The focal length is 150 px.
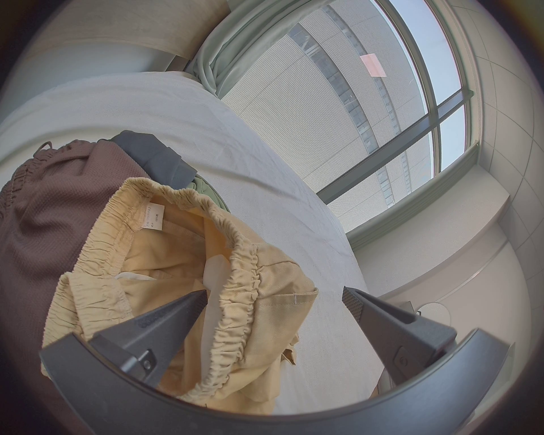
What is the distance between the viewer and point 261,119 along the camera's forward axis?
3.220ft

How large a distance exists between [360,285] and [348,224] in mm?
1066

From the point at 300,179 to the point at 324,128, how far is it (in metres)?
0.480

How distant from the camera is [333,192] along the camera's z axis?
1433mm

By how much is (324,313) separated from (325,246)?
37.1cm

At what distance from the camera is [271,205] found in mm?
472

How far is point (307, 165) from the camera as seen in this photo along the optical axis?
1.294 meters

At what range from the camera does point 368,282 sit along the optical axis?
1.681m

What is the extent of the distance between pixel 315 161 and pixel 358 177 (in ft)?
1.558

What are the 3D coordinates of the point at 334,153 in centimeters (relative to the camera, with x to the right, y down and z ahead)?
(57.9, -58.3, 121.8)

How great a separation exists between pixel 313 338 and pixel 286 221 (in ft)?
1.167

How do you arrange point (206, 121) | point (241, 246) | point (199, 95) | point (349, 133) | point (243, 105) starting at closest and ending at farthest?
point (241, 246), point (206, 121), point (199, 95), point (243, 105), point (349, 133)

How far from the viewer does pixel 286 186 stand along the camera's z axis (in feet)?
2.378

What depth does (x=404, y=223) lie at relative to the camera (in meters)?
1.644

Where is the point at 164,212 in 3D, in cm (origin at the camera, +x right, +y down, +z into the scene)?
(-12.0, -0.6, 14.4)

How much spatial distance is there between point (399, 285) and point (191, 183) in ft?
7.576

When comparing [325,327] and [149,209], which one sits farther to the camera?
[325,327]

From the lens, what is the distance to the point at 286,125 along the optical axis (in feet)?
3.373

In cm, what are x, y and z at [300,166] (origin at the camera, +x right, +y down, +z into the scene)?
(26.8, -47.0, 129.2)

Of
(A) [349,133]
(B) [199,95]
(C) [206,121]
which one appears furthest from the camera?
(A) [349,133]

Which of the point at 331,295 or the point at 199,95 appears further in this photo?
the point at 199,95

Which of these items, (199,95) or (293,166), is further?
(293,166)

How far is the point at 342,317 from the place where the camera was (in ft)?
1.410
